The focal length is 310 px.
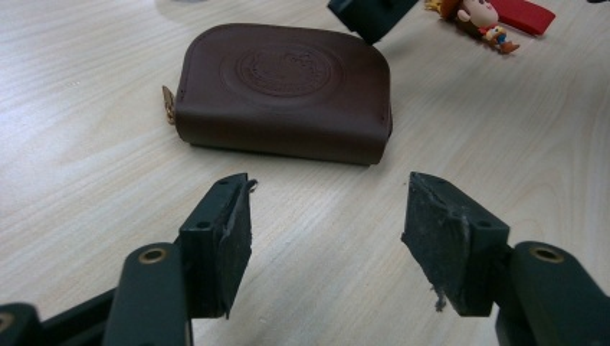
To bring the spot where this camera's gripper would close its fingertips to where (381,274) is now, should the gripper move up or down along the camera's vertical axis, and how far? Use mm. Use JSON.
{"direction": "down", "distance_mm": 34}

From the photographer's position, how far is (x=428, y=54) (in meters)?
0.239

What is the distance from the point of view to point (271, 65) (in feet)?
0.530

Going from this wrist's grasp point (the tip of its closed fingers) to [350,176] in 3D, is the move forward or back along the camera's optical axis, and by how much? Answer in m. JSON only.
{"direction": "forward", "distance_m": 0.042}

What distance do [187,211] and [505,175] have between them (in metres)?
0.165

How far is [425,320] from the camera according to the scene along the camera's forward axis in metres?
0.117

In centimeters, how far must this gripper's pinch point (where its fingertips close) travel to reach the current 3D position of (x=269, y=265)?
3.8

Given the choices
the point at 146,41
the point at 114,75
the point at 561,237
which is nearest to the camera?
the point at 561,237

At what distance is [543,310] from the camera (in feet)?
0.164

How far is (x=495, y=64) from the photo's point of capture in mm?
242

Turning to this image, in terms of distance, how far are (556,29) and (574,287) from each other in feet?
1.132

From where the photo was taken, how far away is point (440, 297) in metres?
0.119

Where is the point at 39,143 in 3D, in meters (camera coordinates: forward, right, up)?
(0.145, -0.125, 0.014)

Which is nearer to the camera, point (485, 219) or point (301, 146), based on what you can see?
point (485, 219)

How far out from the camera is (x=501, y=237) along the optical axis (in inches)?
2.58

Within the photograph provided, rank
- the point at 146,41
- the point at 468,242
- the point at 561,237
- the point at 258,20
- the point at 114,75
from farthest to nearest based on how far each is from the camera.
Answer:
the point at 258,20
the point at 146,41
the point at 114,75
the point at 561,237
the point at 468,242

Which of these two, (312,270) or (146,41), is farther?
(146,41)

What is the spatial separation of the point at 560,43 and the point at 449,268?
31.2 cm

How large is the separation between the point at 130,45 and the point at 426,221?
0.693 ft

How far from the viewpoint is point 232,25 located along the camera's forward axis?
0.592 feet

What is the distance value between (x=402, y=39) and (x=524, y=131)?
0.373 ft

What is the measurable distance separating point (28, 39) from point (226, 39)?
0.130m

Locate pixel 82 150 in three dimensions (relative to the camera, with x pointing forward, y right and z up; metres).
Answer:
(0.146, -0.104, 0.011)

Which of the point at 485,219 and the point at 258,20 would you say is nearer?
the point at 485,219

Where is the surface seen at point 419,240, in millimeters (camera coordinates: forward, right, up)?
(87, 32, -19)

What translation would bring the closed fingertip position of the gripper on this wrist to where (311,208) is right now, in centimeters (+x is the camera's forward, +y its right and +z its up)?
(2.8, -0.7, -0.8)

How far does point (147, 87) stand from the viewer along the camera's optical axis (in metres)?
0.178
